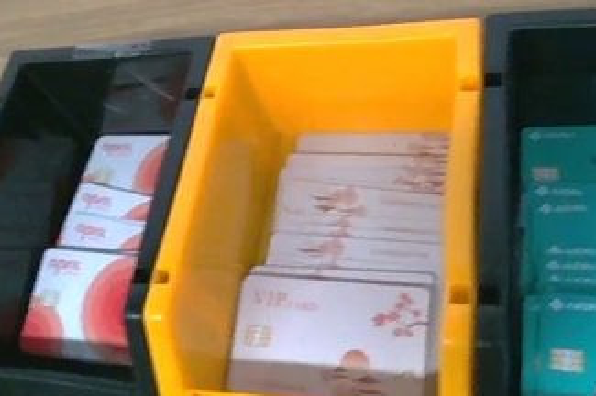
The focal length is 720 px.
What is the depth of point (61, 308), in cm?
37.1
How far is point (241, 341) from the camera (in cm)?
32.7
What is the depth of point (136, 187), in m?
0.40
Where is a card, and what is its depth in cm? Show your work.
Position in the image: (312, 340)
Edges: (235, 326), (425, 352)
Size in the image = sqrt((425 - 235)**2 + (352 - 326)**2) = 192 px
Physical size ~ 8.6 cm
Distance from the camera = focal length * physical size / size in the image = 720 * 8.6 / 192 = 32.2 cm
